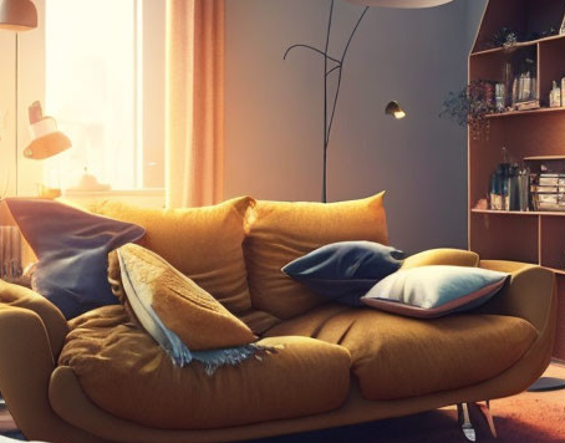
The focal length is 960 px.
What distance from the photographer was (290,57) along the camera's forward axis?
515 cm

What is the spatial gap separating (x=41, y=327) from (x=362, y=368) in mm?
998

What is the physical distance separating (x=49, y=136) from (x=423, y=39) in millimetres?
2578

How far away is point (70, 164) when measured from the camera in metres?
4.65

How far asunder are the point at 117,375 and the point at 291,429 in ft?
1.92

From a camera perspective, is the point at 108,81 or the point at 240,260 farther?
the point at 108,81

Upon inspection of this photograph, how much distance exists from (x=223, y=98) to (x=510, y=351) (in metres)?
2.16

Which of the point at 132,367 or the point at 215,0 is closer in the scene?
the point at 132,367

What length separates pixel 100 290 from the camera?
130 inches

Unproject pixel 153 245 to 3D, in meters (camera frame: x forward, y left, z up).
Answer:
(3.55, 0.48, -0.09)

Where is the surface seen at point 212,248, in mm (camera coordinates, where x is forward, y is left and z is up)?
(3595, 264, -101)

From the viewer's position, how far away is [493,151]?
5217mm

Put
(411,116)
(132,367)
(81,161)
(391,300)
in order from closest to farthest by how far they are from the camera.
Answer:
1. (132,367)
2. (391,300)
3. (81,161)
4. (411,116)

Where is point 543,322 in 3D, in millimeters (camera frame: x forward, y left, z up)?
(3357, -907, -354)

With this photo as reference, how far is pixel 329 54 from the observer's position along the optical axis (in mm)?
5265

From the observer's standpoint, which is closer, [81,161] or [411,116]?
[81,161]

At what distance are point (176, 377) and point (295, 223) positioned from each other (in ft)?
3.93

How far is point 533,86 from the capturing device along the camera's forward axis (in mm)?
4887

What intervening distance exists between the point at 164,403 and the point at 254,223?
1.20 metres

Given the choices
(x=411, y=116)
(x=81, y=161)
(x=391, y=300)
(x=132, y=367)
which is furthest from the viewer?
(x=411, y=116)

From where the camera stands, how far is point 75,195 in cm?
456

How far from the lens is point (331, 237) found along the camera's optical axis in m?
3.79

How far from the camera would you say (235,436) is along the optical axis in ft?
9.32
